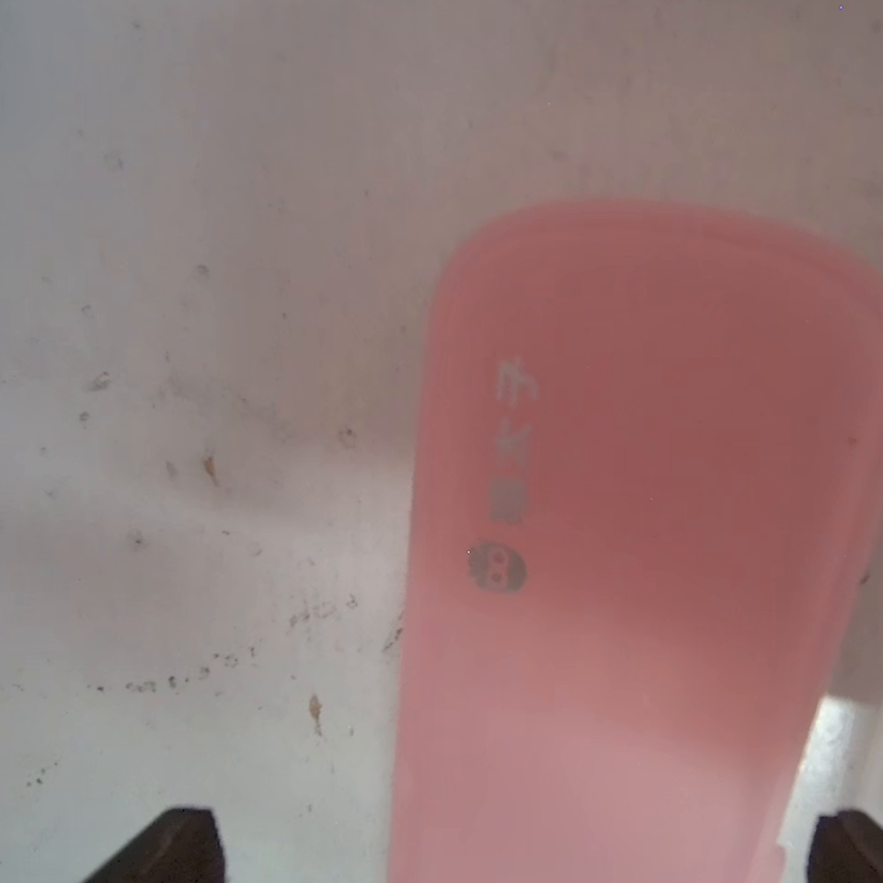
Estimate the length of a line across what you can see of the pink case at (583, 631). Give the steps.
True size ≈ 8.7 cm
Endpoints: (406, 616), (834, 653)
Size in the image = sqrt((834 - 406)^2 + (653 - 616)^2) = 430 px
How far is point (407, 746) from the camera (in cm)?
15.1
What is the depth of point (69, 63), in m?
0.13
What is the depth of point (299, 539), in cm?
14.4
